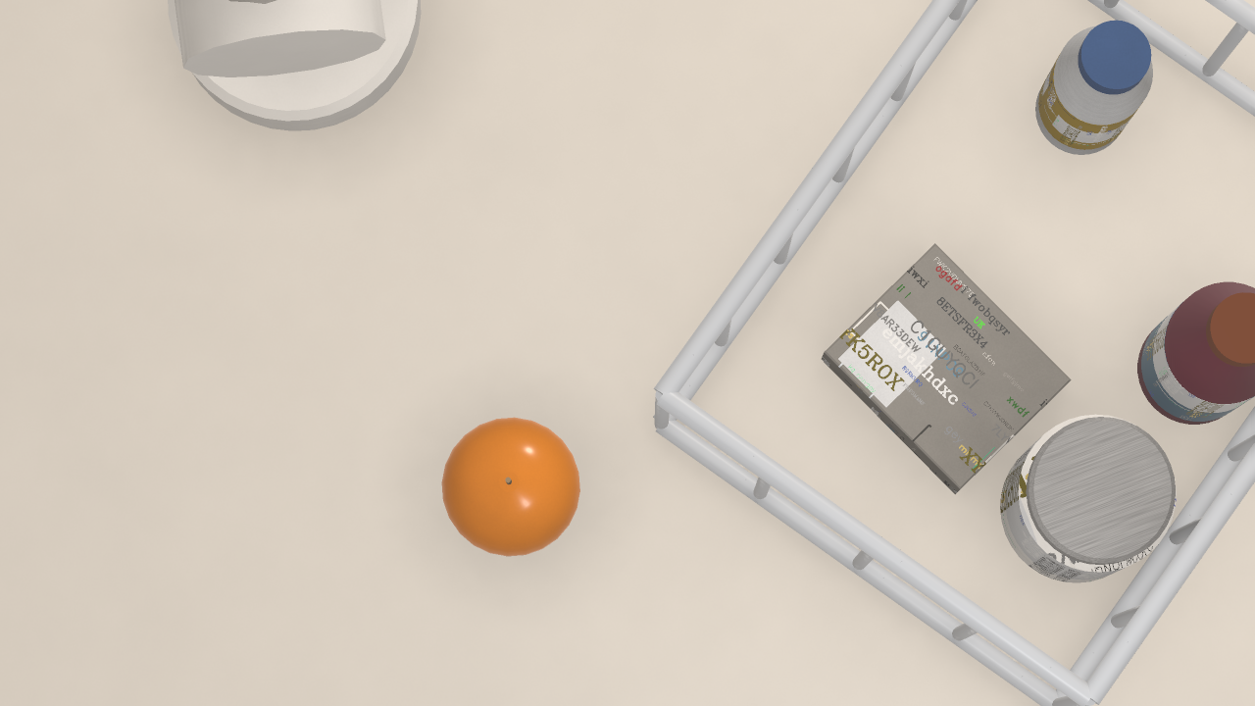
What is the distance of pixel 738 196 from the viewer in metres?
1.793

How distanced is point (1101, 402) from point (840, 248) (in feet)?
0.455

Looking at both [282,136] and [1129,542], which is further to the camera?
[282,136]

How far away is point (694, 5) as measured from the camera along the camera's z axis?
5.915ft

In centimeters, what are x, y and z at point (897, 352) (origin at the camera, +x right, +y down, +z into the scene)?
(12.2, 0.0, 175.3)

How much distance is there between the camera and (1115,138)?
1780 millimetres

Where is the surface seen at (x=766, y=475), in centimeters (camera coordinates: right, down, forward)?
(5.9, 5.2, 164.3)

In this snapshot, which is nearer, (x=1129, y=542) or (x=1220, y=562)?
(x=1129, y=542)

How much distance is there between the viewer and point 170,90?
5.904 ft

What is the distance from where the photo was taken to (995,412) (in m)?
1.750

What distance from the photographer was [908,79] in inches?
68.42

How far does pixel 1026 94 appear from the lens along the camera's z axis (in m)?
1.798

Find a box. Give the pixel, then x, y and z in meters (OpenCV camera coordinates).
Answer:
(945, 369), at (0.143, 0.007, 1.752)

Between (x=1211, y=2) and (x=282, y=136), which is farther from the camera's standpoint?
(x=282, y=136)

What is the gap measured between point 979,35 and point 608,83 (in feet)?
0.569

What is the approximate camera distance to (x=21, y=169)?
1796mm

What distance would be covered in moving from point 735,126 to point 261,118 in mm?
218

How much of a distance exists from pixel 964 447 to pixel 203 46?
1.275ft
